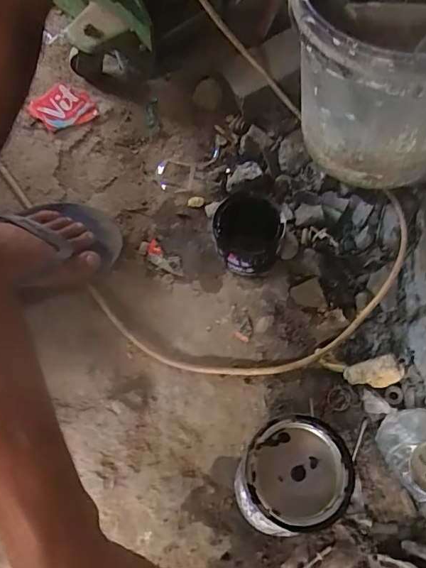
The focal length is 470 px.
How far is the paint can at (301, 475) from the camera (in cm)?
51.0
